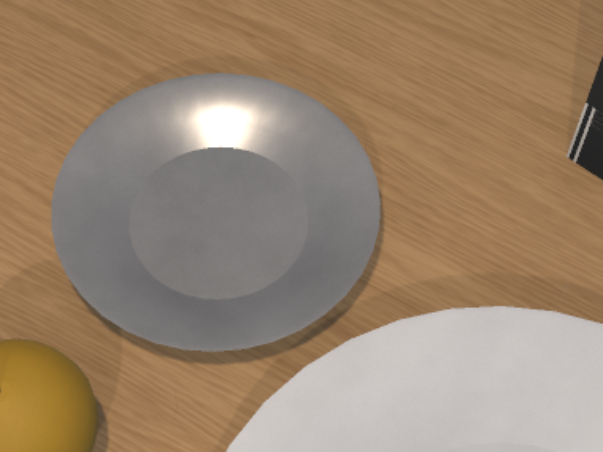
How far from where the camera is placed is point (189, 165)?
0.558 m

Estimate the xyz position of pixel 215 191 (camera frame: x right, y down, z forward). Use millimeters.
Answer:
(-39, -16, 551)

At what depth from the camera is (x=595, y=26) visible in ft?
2.002

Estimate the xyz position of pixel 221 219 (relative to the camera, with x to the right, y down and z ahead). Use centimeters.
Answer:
(-3.6, -0.3, 54.4)

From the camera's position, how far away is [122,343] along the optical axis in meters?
0.516

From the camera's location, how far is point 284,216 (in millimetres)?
545

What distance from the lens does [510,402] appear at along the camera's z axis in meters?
0.493

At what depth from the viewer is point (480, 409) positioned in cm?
49.2

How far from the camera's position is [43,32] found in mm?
602

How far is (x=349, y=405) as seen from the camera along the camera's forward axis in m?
0.486

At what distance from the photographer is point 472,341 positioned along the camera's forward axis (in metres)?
0.498
